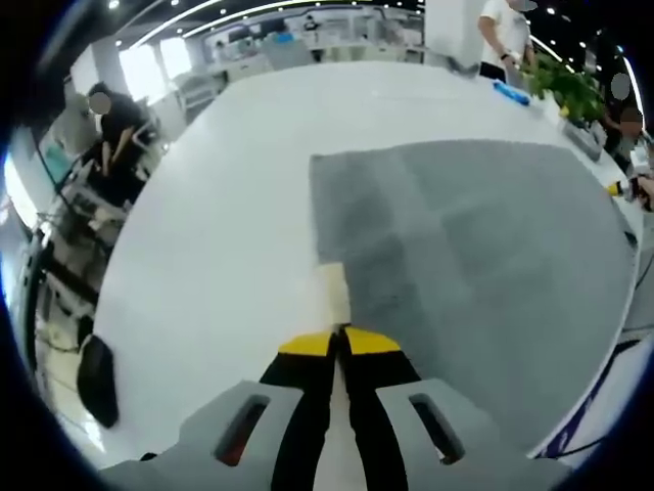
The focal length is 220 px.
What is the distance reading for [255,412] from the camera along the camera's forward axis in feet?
0.170

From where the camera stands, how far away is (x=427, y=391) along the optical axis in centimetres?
5.8

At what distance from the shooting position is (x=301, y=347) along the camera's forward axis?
90mm

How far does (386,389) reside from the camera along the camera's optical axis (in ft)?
0.202

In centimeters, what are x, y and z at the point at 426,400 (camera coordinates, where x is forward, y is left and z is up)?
(5.5, -3.1, -5.2)

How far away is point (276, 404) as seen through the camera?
53 millimetres

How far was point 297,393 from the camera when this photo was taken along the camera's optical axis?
60 millimetres

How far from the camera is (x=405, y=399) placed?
0.056 m

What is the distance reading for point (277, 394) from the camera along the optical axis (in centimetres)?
5.8

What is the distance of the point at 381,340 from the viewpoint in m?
0.095

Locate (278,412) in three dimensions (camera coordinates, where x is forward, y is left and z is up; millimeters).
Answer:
(50, 17, -51)

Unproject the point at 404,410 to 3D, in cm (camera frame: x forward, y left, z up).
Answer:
(5.1, -2.2, -5.2)
